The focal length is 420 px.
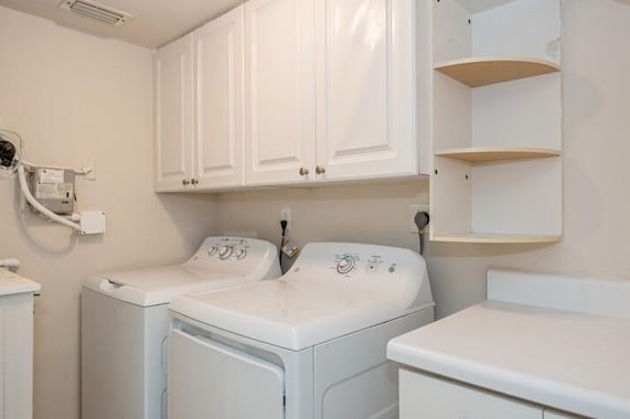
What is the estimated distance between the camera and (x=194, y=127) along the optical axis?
2180 mm

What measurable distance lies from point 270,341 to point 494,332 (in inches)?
24.1

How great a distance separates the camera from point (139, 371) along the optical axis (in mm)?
1672

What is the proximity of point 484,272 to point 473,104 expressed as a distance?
629mm

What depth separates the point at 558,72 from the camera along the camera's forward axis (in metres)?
1.34

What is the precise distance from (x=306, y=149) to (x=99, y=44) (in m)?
1.44

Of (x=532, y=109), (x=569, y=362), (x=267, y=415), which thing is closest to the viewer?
(x=569, y=362)

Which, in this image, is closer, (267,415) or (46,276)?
(267,415)

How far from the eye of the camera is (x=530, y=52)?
1401 millimetres

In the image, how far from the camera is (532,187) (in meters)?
1.40

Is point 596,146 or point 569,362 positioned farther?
point 596,146

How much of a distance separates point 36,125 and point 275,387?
179 cm

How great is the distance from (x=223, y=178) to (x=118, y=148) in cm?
74

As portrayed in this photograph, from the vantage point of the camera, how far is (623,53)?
4.08 feet

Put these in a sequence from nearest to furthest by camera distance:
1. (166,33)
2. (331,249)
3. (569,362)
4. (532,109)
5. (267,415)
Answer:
1. (569,362)
2. (267,415)
3. (532,109)
4. (331,249)
5. (166,33)

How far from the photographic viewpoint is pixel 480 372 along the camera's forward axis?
0.89 m

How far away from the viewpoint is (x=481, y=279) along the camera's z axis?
1.54m

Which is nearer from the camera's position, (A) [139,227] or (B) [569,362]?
(B) [569,362]

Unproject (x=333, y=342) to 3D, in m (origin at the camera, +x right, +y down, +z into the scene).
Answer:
(0.05, 0.39, 1.21)

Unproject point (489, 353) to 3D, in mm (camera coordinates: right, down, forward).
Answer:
(403, 332, 954)

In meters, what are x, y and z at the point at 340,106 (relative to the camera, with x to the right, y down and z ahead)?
(0.09, -0.37, 1.51)

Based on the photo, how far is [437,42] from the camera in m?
1.38

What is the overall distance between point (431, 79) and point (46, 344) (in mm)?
2152
